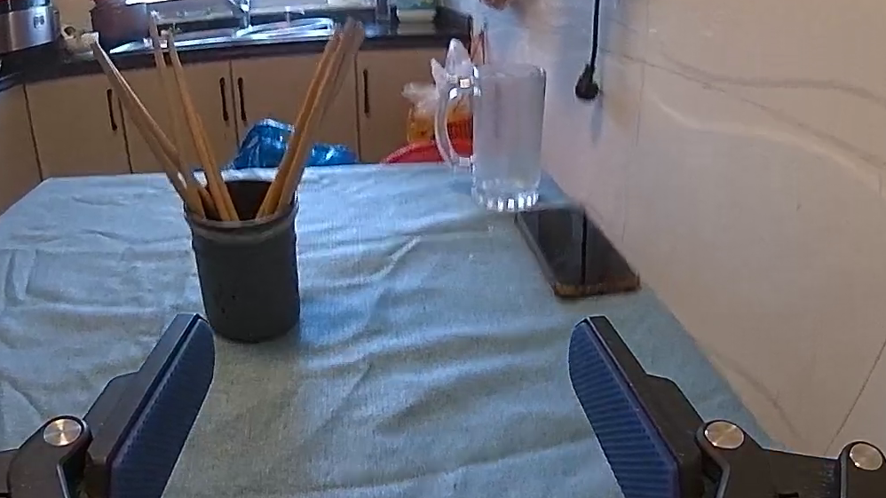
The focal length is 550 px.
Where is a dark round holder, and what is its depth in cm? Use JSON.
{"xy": [245, 264], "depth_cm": 35.3}
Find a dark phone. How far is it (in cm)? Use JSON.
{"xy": [580, 264], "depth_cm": 46.5}
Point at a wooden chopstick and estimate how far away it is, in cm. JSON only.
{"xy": [225, 207], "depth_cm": 38.4}
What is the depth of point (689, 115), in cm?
55.2
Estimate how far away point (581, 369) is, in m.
0.10
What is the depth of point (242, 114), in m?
1.57
